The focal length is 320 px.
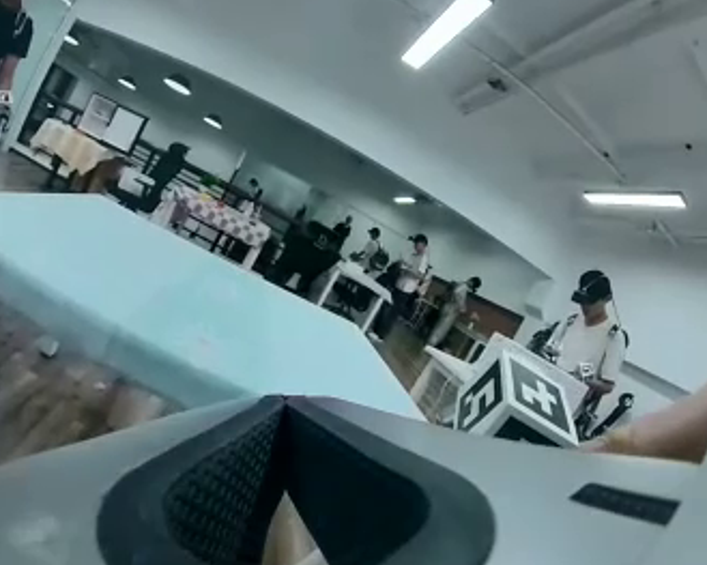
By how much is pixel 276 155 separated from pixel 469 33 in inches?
117.72

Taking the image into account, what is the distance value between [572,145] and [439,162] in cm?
170.1

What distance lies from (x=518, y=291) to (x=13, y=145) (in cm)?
792.5

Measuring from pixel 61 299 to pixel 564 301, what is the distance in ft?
18.445

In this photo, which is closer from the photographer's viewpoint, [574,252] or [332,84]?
[332,84]

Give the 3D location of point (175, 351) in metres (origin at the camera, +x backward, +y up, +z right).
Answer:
(-0.458, -0.116, -0.273)

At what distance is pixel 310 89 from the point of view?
134.49 inches

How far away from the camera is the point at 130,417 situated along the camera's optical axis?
1078mm

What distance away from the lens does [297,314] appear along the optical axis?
105.9 centimetres

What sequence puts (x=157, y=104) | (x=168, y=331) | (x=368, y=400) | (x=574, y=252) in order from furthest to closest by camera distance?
(x=574, y=252) → (x=157, y=104) → (x=368, y=400) → (x=168, y=331)

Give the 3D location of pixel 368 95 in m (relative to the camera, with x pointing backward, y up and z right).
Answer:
(-3.605, 2.245, 0.261)

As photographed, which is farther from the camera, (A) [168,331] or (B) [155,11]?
(B) [155,11]

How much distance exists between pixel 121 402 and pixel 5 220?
3.223 ft

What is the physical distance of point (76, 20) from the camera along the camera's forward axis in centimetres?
237.0

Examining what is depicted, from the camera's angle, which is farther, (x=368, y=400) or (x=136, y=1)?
(x=136, y=1)

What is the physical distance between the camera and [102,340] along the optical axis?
15.91 inches

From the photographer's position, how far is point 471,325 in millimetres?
5286

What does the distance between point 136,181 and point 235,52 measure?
1.998 meters

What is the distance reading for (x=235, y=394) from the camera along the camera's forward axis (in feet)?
1.589

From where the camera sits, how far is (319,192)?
185.05 inches

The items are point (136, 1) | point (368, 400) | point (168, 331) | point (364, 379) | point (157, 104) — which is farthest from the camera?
point (157, 104)

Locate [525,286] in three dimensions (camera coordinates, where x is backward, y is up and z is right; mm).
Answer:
(-5412, -118, 2883)

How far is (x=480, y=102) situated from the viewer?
11.760 feet
